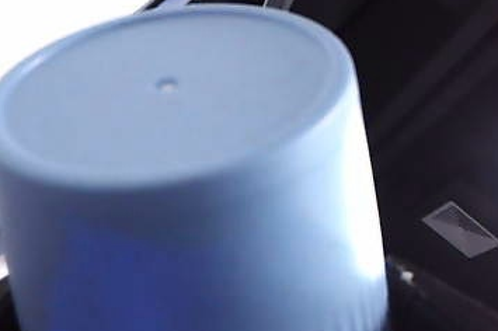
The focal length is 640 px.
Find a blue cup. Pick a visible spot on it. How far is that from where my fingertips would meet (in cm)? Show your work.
Where the fingertips would meet: pixel (210, 279), depth: about 13.3 cm
Blue cup: pixel (177, 153), depth: about 8.2 cm
Ahead = object depth - fingertip depth = 8.2 - 13.3 = -5.1 cm
Right of the fingertips: about -0.4 cm
Down from the fingertips: about -2.7 cm
Total distance = sqrt(ahead^2 + right^2 + down^2) = sqrt((-5.1)^2 + (-0.4)^2 + (-2.7)^2) = 5.8 cm
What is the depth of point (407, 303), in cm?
11.4
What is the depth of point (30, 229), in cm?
8.6
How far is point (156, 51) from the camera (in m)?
0.102
